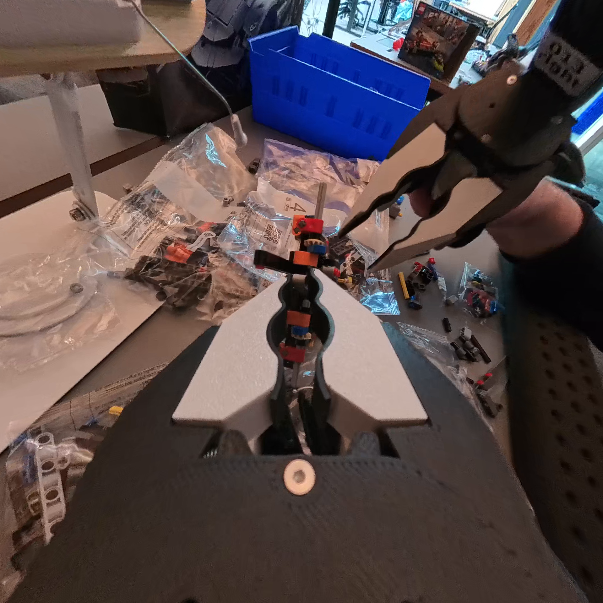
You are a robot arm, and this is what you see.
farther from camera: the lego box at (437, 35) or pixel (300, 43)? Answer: lego box at (437, 35)
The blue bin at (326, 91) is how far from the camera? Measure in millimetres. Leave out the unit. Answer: 376
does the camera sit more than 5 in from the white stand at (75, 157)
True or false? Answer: true
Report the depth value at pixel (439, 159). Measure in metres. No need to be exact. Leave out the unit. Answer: 0.18
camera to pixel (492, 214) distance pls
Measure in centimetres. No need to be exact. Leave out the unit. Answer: 18
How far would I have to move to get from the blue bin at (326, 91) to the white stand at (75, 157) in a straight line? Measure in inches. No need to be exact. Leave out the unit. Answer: 14
